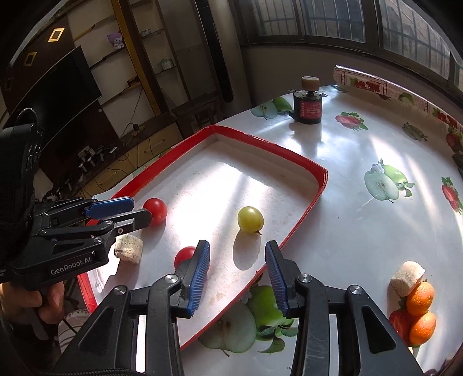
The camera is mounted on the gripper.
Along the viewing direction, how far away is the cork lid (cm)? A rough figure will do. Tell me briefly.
Somewhere near 24 centimeters.

